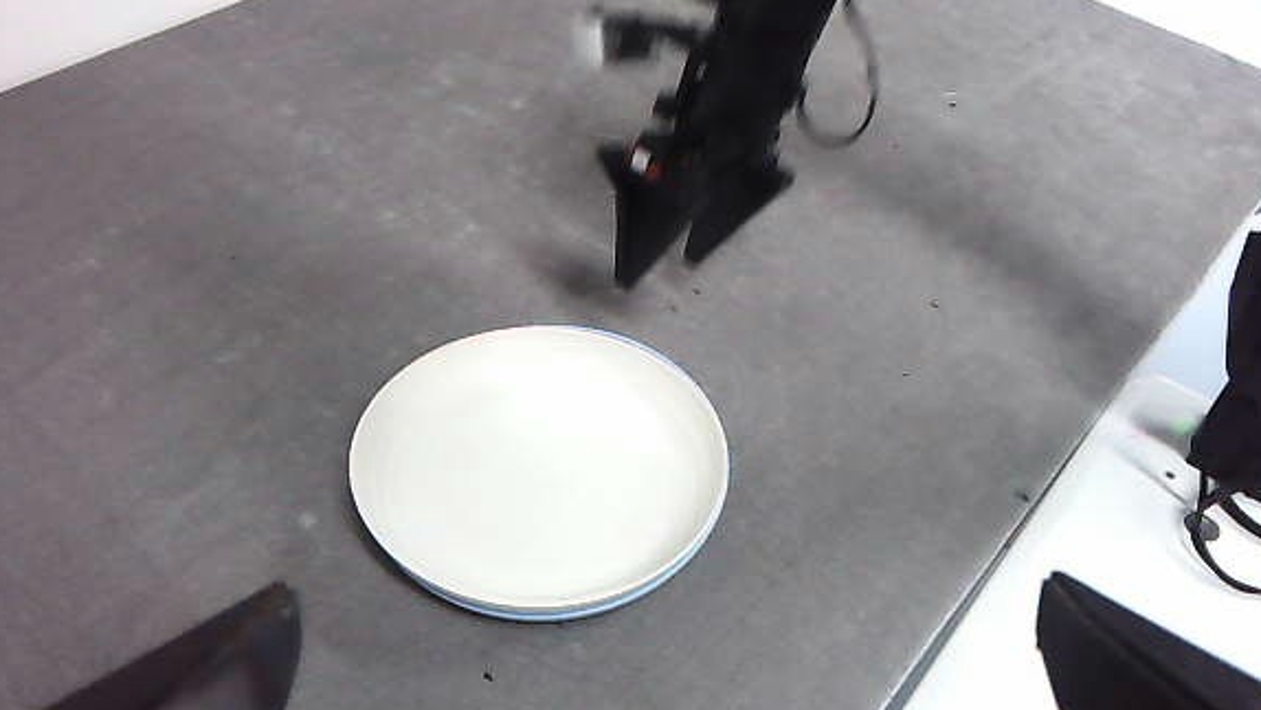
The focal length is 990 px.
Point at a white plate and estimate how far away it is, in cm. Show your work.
Location: (537, 467)
Edge pixels: (348, 473), (730, 473)
Span in the image = 730 - 348 = 382 px
Physical span: about 21.1 cm
Distance from the camera = focal length * physical span / span in the image = 990 * 21.1 / 382 = 54.7 cm
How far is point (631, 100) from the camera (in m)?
0.838
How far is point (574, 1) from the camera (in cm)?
94.1
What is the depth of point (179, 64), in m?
0.818
